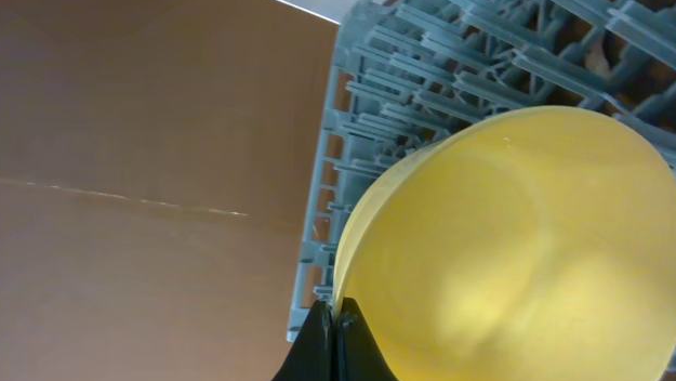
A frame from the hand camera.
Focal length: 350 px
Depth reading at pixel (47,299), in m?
0.523 meters
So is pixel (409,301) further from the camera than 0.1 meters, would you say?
Yep
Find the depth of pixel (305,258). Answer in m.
0.486 meters
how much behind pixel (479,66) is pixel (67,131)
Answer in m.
0.197 meters
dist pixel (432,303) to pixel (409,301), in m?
0.012 meters
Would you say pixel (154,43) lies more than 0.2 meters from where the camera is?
Yep
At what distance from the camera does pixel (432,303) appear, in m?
0.152 meters
